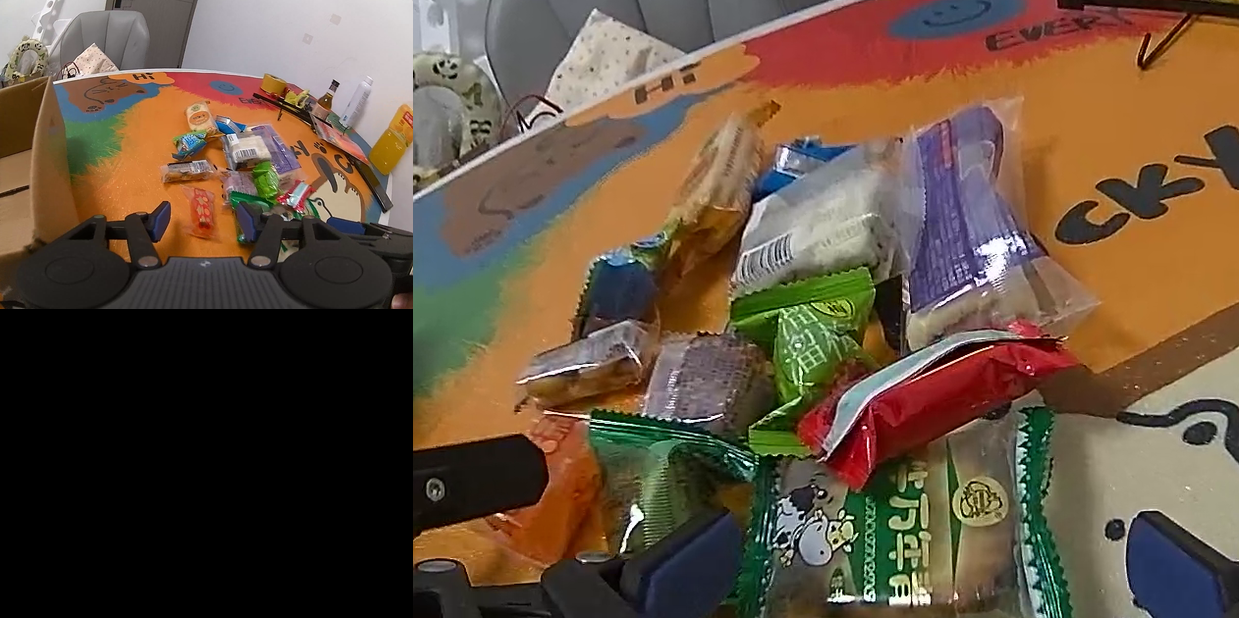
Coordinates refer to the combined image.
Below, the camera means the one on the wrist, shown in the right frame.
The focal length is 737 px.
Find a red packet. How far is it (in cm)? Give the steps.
Pixel: (937, 398)
Edge pixels: (818, 457), (1033, 336)
Span in pixels = sqrt((1033 - 818)^2 + (457 - 336)^2) = 247 px
Physical span: about 6.3 cm
Distance = focal length * physical span / span in pixels = 737 * 6.3 / 247 = 18.8 cm
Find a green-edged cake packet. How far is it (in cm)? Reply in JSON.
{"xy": [908, 539], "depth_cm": 16.5}
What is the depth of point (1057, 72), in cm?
37.4
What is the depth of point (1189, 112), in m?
0.318
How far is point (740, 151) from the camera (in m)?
0.321
